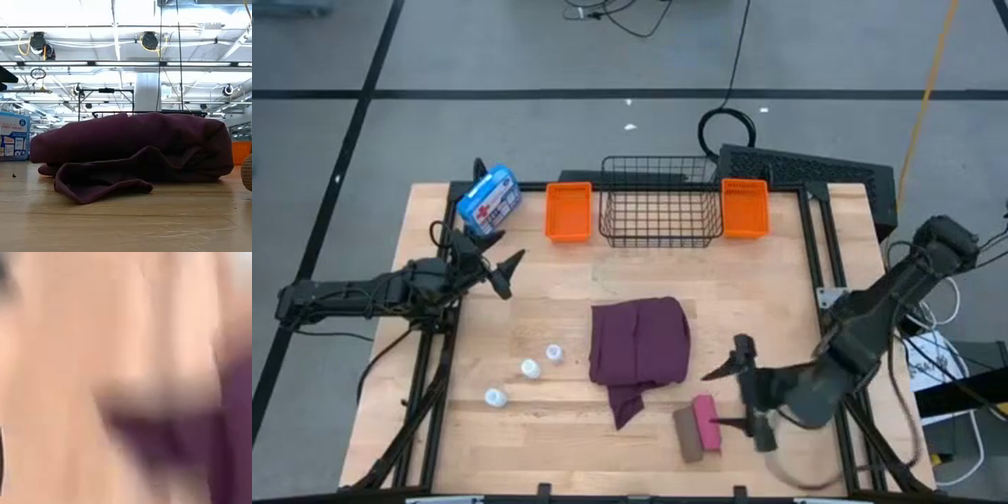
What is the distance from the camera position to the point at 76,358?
0.421m

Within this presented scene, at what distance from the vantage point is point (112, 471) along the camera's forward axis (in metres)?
0.359

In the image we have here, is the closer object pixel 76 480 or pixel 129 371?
pixel 76 480

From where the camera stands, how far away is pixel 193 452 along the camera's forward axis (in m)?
0.370

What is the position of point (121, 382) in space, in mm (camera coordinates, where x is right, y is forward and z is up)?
(-4, 407, -3)

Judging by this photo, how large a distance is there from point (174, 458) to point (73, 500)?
0.262 feet

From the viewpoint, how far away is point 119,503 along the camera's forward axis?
34.5cm

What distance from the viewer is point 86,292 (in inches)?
18.51

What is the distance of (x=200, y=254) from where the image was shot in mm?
505

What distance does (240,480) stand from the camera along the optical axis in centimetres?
29.3

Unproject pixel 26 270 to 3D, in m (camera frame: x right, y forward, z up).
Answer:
(-0.101, 0.486, 0.108)

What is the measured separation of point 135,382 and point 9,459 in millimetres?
118

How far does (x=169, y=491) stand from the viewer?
1.155 feet

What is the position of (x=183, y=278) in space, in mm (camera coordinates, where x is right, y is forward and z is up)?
(56, 484, 98)

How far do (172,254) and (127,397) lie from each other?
0.603 ft

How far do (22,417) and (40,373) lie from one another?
4.4 centimetres

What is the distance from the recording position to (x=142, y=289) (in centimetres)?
47.3

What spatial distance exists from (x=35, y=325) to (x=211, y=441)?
18.8 centimetres

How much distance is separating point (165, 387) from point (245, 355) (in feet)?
0.257

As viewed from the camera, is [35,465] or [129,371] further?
[129,371]
